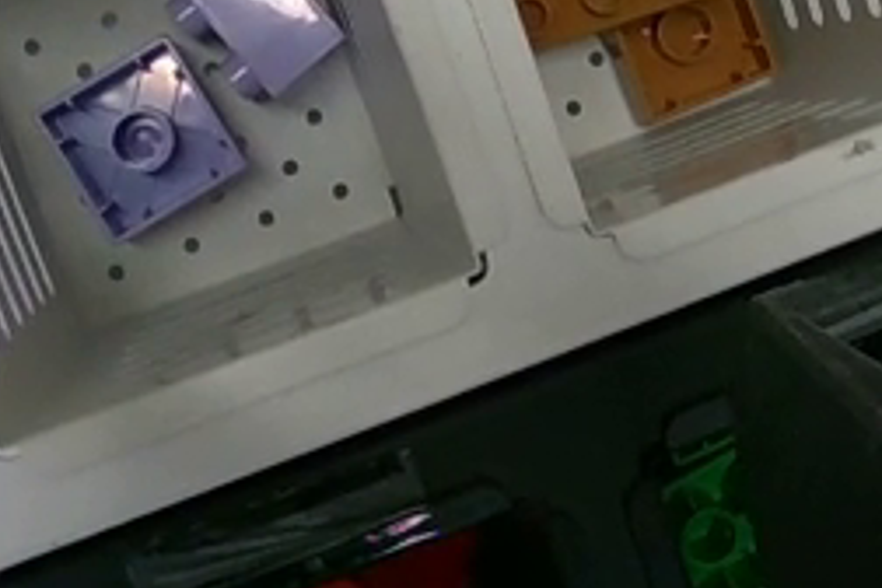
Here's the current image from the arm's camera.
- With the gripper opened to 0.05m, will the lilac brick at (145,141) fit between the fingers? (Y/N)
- Y.
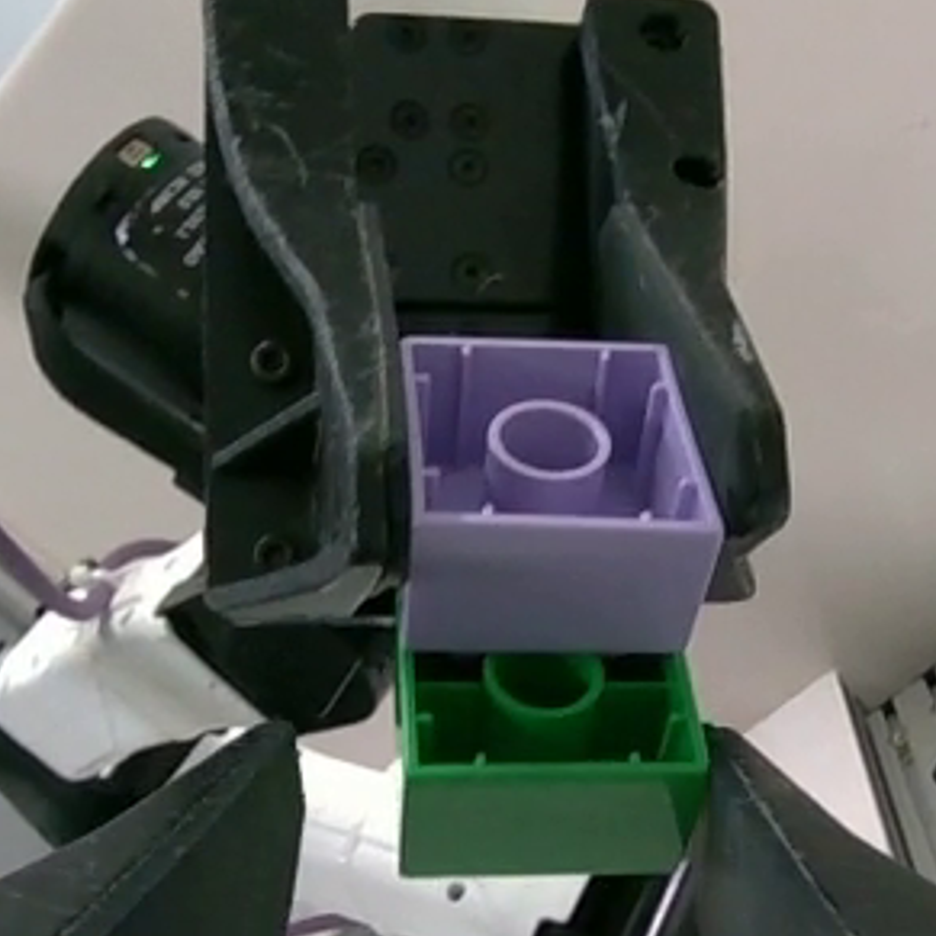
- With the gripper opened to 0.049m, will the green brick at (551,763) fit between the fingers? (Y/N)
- Y.
